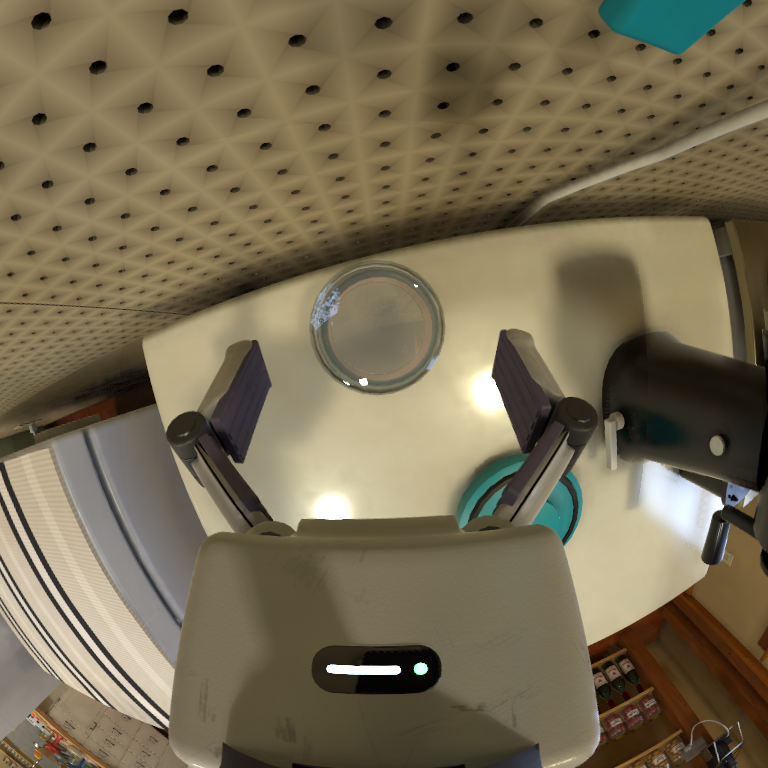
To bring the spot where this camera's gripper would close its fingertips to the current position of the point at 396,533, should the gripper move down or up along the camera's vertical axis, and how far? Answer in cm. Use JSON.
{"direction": "down", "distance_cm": 3.9}

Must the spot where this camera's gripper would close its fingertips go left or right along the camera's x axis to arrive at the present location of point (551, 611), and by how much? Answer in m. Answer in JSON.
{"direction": "right", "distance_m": 0.029}

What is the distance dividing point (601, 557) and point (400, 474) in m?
0.270

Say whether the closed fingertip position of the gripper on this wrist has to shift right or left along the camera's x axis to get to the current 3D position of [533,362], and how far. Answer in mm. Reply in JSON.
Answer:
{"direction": "right", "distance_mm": 54}

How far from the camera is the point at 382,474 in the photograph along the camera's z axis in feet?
0.932

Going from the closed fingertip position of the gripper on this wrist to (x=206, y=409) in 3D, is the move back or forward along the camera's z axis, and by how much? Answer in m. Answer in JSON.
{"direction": "back", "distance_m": 0.037}

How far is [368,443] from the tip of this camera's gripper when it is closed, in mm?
157

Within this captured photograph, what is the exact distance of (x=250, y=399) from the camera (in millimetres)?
121

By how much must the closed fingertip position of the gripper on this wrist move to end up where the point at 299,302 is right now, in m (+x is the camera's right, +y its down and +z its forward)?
(-0.068, -0.056, 0.129)

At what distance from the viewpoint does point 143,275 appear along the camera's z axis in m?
0.191

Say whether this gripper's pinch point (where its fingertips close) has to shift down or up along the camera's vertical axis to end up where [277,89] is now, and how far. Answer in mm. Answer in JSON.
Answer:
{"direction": "up", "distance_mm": 87}

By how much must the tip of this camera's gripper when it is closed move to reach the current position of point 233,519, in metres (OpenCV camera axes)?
(-0.038, 0.047, -0.059)

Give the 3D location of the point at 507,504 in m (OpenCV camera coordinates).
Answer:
(0.031, 0.031, 0.078)

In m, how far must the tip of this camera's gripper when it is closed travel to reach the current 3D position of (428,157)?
0.116

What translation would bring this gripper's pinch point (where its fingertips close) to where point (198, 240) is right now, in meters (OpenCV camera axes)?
(-0.114, -0.079, 0.039)

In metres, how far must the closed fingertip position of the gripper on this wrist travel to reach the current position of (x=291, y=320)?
0.157

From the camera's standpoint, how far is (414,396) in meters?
0.275

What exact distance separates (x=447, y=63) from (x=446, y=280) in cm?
18.8

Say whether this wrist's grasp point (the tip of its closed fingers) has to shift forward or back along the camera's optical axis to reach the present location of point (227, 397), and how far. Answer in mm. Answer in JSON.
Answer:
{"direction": "back", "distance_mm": 33}

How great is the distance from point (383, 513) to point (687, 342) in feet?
1.235
